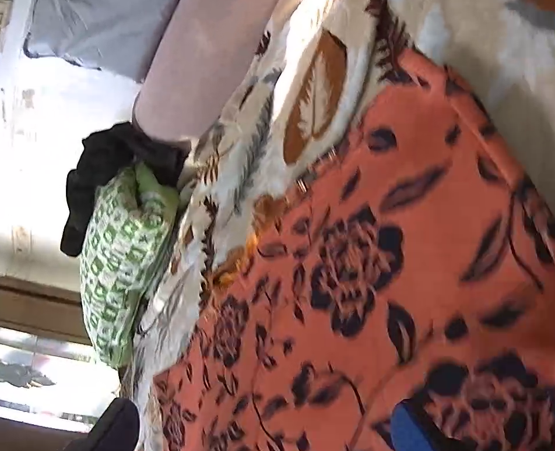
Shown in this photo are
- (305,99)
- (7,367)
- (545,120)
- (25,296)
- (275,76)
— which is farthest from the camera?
(25,296)

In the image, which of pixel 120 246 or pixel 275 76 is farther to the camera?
pixel 120 246

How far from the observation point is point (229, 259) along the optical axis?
0.418 metres

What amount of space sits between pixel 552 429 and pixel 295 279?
0.195 metres

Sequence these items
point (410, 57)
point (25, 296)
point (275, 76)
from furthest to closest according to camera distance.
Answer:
point (25, 296) → point (275, 76) → point (410, 57)

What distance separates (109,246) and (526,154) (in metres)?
0.753

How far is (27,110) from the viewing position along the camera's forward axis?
0.860 m

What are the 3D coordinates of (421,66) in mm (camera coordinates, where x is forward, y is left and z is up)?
(188, -84, 99)

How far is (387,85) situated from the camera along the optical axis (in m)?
0.227

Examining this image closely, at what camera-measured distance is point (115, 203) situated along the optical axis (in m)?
0.718

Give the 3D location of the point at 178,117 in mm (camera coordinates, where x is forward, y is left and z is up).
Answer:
(685, 193, 223)

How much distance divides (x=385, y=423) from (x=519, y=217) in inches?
4.18

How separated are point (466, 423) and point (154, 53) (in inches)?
32.73

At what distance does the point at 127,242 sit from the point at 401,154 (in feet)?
2.089

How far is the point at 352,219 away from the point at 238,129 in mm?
410

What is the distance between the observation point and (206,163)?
2.289 ft

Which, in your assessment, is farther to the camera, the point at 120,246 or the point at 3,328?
the point at 3,328

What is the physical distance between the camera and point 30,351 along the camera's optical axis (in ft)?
3.554

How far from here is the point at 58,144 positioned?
969 millimetres

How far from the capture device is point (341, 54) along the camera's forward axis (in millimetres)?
357

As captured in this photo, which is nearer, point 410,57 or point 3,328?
point 410,57

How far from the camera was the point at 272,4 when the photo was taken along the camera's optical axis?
53.0cm

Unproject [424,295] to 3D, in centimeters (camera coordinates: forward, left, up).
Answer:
(14.9, -6.6, -2.9)
